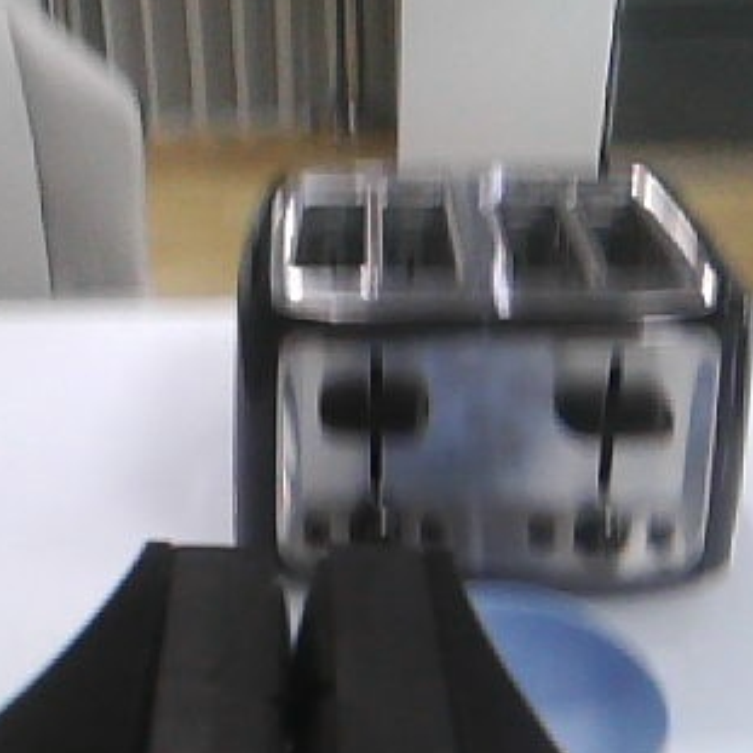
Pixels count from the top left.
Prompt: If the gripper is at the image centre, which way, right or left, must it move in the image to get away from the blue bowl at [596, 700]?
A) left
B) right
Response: A) left

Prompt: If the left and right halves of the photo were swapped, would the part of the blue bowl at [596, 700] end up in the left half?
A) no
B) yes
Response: B) yes

